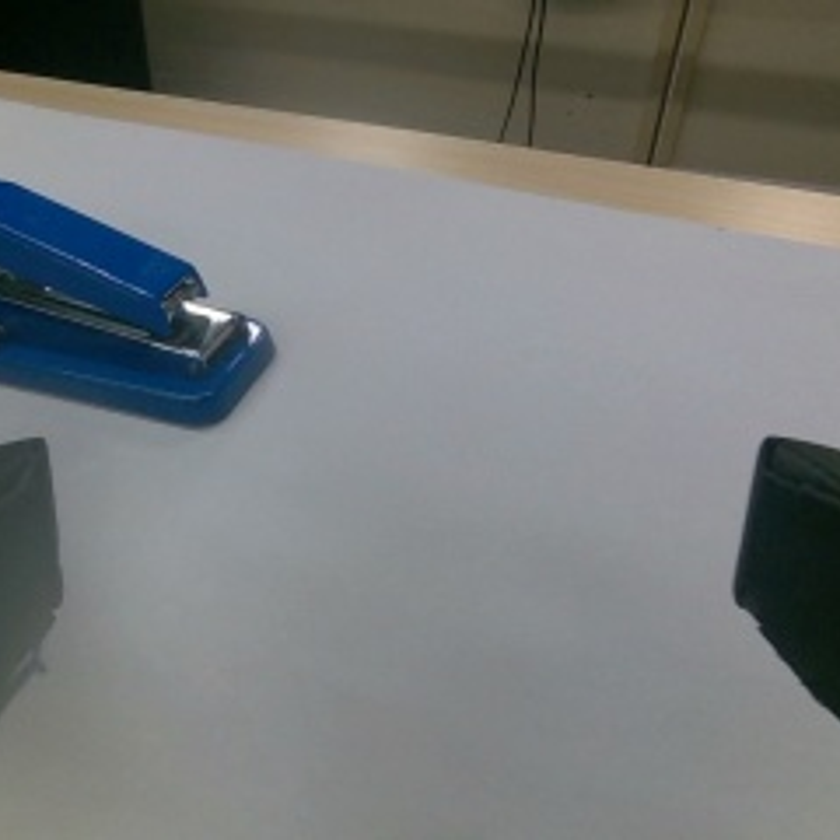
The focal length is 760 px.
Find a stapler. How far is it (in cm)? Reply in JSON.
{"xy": [64, 309], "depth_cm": 25.2}
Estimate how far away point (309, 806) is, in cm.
15.1
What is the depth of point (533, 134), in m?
1.41
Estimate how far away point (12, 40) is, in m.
1.05
